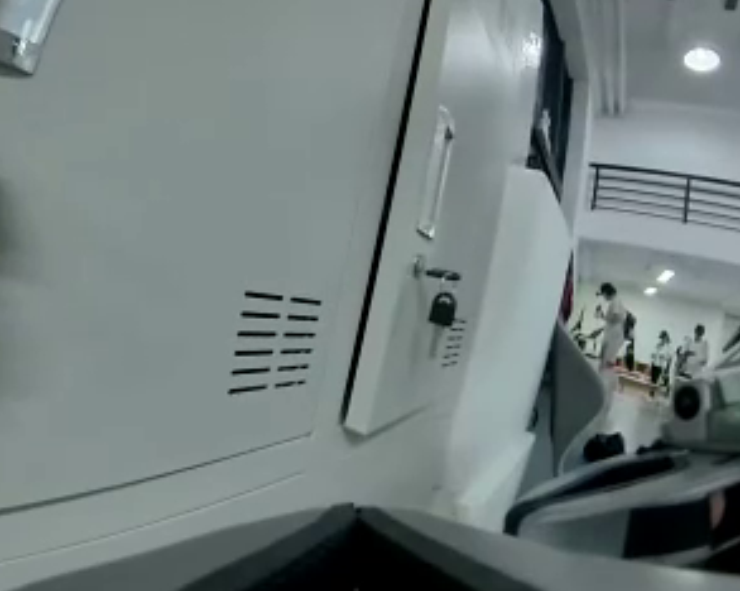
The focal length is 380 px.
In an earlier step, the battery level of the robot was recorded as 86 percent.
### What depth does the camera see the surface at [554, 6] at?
Approximately 4350 millimetres.

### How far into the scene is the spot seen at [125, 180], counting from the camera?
Approximately 134 millimetres.

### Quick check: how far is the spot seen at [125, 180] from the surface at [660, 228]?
Approximately 7509 millimetres.

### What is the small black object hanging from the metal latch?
A padlock

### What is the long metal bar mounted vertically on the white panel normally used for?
Pulling the panel open

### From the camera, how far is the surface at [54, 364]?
Approximately 120 millimetres.

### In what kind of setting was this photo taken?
A large indoor hall

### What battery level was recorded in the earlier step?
86 percent

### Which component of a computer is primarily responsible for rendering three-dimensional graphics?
The graphics processing unit

